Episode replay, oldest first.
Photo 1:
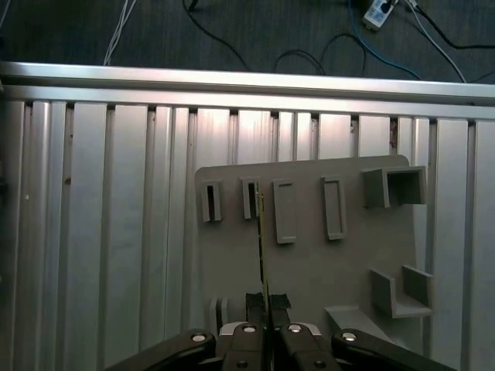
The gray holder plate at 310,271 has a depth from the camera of 0.291m.
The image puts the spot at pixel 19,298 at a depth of 0.289m.
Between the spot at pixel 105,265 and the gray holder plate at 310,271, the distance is 0.195m.
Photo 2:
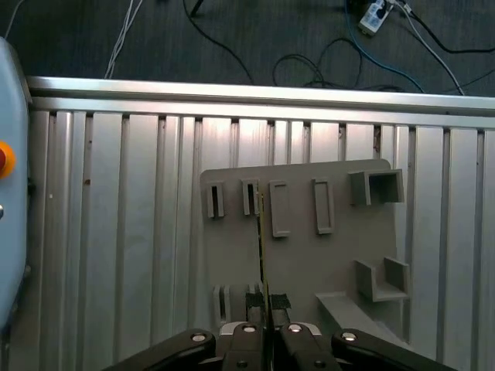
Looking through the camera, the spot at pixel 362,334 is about 0.106m away.
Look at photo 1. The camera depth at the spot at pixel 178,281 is 0.294m.
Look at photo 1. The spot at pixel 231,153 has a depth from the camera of 0.302m.
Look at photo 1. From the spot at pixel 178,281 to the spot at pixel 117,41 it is 1.148m.
